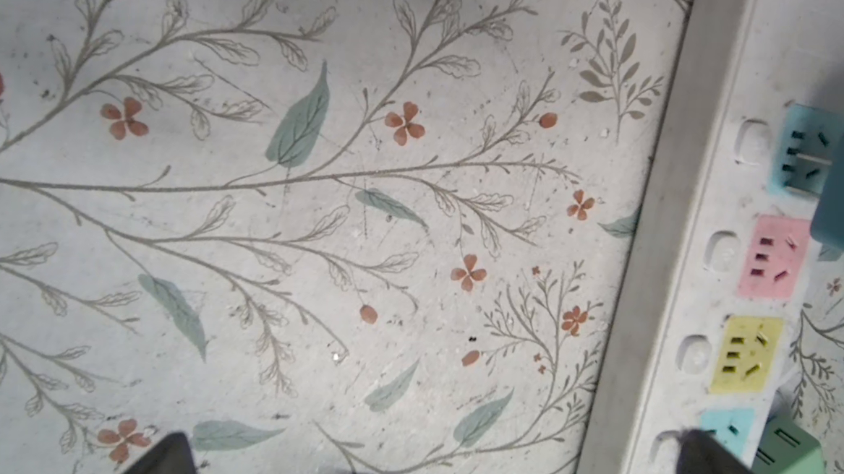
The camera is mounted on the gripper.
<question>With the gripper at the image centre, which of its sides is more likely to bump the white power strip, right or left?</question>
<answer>Right.</answer>
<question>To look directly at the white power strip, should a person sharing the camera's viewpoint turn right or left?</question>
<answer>Right.</answer>
